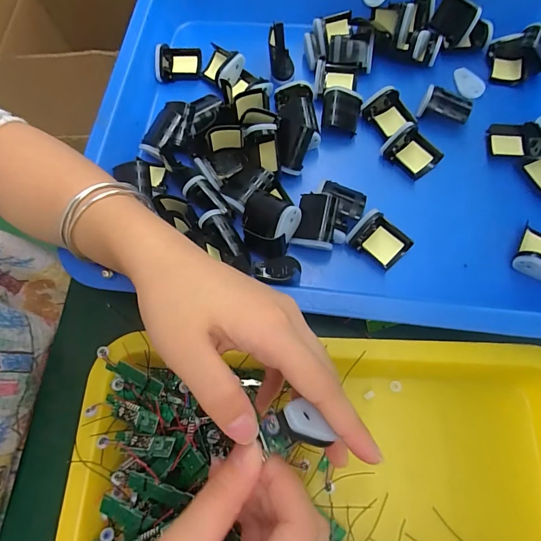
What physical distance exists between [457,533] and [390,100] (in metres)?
0.339

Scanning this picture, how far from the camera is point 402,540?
0.756 feet

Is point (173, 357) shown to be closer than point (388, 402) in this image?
Yes

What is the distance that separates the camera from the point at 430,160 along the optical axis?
31.9cm

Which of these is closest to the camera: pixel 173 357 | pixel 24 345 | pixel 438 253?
pixel 173 357

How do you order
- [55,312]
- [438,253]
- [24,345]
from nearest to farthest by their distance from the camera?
[24,345] → [438,253] → [55,312]

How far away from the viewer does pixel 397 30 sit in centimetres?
34.4

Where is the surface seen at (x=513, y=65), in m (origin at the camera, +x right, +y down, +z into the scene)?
(0.234, -0.197, 0.348)

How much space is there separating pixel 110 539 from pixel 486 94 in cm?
46.5

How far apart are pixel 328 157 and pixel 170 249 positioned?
8.23 inches

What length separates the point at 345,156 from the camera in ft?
1.115

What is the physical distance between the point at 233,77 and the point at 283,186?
13.2cm

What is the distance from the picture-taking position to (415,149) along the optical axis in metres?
0.324

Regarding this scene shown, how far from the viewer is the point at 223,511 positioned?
0.151 meters

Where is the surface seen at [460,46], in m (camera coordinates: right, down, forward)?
(0.185, -0.218, 0.353)

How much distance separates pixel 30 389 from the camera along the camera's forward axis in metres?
0.262

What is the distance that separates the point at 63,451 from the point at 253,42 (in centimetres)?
43.2

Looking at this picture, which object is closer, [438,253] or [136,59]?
[438,253]

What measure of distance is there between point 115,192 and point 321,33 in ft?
0.874

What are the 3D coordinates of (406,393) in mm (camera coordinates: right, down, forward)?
(98, 89, 262)

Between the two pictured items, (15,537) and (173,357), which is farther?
(15,537)

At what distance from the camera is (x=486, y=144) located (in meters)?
0.325

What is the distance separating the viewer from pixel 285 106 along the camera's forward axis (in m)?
0.354
